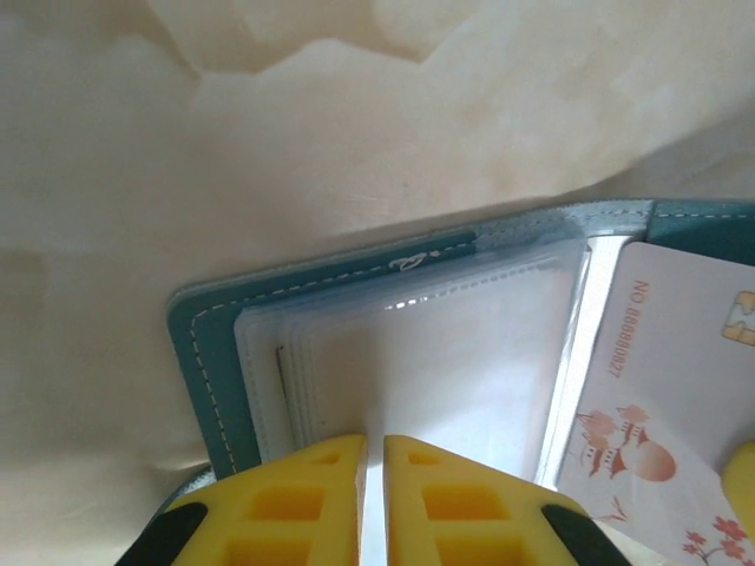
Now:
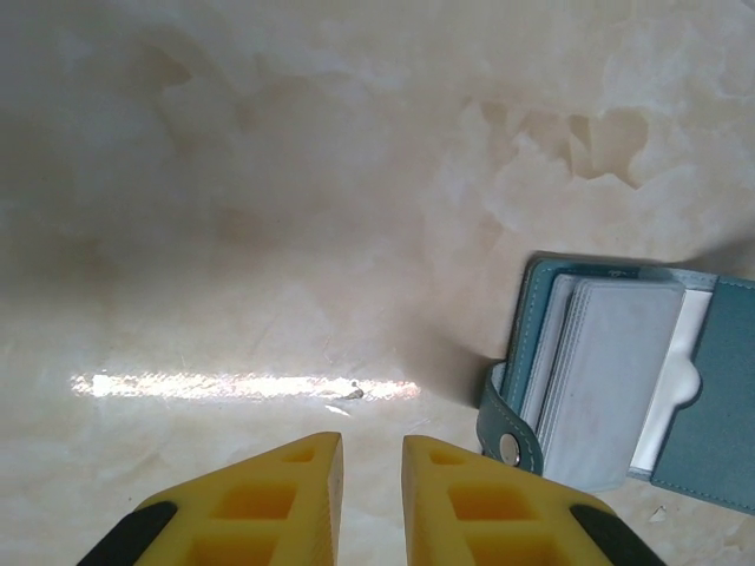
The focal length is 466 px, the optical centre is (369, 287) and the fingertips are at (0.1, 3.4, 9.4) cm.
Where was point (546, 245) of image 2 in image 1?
[211, 255]
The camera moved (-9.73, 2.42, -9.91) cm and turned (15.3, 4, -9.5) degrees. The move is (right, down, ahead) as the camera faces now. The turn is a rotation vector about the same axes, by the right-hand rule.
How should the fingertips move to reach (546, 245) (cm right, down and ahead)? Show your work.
In image 1: (211, 255)
Lens distortion: small
With the camera's turn undone = (211, 255) rotated by (-15.3, -4, 9.5) degrees = (169, 351)
Disparity in x = 169 − 546 = -377 px
Pixels from centre = 169 − 369 = -200 px
Depth = (focal length × move right − pixels from centre × move ahead) / disparity = (466 × (-9.73) − (-200) × (-9.91)) / (-377) = (-4534.18 − 1982) / (-377) = -6516.18 / (-377) = 17.3 cm
Right of the camera = (x − centre x) × depth / focal length = (546 − 369) × 17.3 / 466 = 6.6 cm
Down from the camera = (y − centre y) × depth / focal length = (245 − 287) × 17.3 / 466 = -1.6 cm
Offset = (right, down, depth) − fingertips = (6.6, -1.6, 17.3) − (0.1, 3.4, 9.4) = (6.5, -5.0, 7.9) cm
Between the fingers? no
